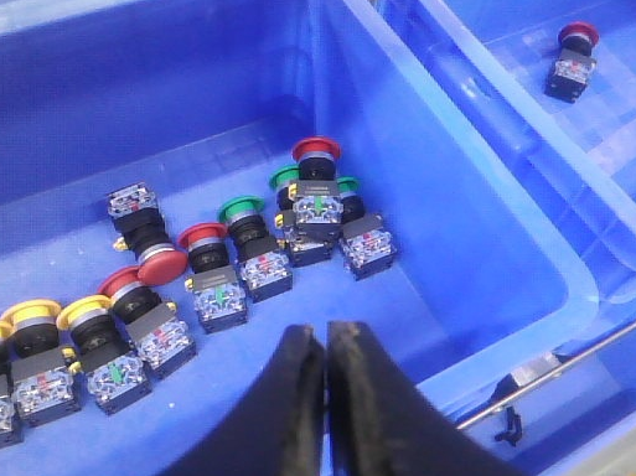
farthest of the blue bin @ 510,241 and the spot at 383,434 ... The blue bin @ 510,241
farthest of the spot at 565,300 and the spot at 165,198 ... The spot at 165,198
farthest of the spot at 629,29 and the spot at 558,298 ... The spot at 629,29
